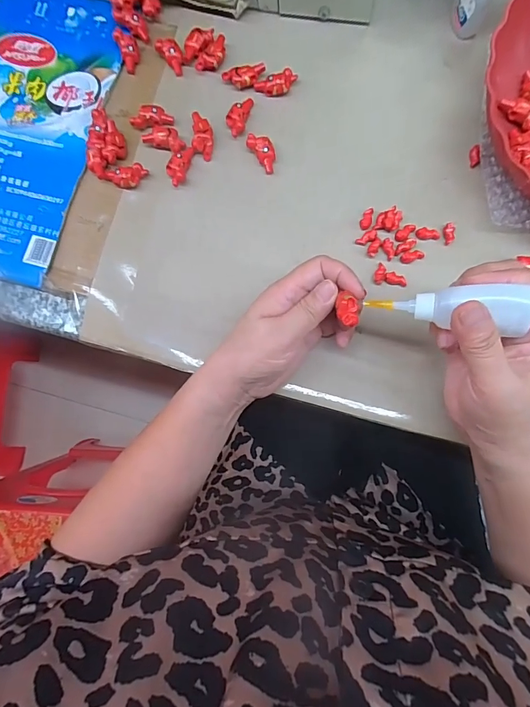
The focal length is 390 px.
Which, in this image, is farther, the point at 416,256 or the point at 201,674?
the point at 416,256

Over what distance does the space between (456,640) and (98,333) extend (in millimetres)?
323

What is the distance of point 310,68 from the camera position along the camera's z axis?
365 millimetres

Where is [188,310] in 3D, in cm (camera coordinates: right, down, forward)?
(-6.6, -3.7, 33.9)

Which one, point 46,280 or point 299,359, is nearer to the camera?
point 299,359

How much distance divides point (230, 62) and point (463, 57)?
212mm

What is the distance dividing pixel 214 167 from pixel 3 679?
36.4 cm

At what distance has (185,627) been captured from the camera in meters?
0.186

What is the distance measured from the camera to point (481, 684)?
0.166 meters

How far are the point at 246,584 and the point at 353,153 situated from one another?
34.2cm

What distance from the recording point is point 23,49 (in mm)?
382

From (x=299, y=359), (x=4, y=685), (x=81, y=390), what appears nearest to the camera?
(x=4, y=685)

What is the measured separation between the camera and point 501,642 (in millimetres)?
195

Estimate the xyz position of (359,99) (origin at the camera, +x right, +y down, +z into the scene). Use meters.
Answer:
(0.086, -0.232, 0.359)

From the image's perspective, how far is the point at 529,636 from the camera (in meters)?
0.201

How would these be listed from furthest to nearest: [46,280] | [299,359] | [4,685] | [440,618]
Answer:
[46,280] → [299,359] → [440,618] → [4,685]

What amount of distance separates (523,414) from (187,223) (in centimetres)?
29.2

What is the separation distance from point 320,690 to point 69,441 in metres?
1.177

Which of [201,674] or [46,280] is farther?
[46,280]

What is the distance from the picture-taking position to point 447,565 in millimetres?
232

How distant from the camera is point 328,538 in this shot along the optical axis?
9.57 inches

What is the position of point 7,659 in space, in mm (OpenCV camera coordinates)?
(-109, 130, 167)

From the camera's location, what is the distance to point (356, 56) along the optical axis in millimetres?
366
